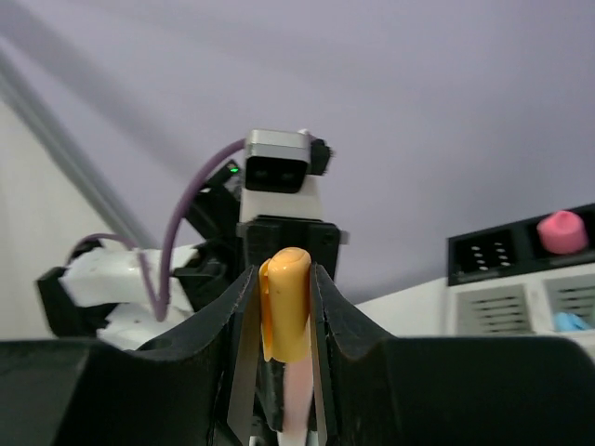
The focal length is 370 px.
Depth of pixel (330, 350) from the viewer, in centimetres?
It's 6.8 centimeters away.

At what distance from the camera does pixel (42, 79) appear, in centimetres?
64.4 centimeters.

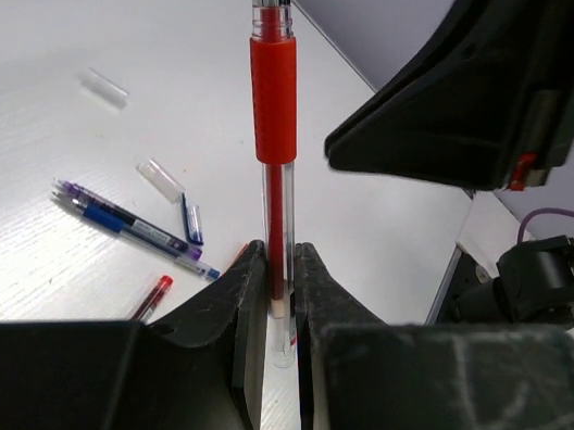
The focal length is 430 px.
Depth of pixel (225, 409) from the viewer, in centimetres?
It's 7.0 centimeters away.

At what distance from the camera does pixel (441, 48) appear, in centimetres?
19.1 centimeters.

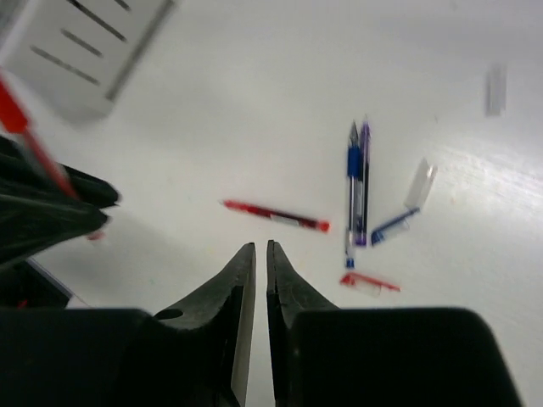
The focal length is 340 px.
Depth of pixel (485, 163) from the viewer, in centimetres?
It's 27.6 centimeters away.

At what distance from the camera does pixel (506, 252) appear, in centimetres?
26.3 centimeters.

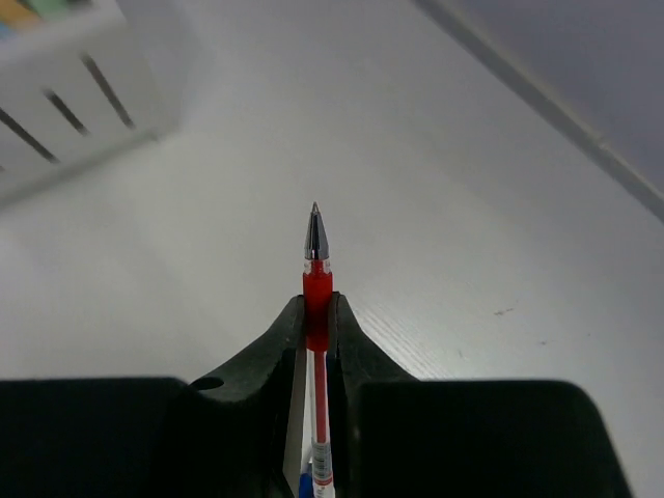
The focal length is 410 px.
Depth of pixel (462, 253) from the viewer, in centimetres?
It's 35.8 centimeters away.

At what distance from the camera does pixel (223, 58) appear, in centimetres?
37.7 centimeters.

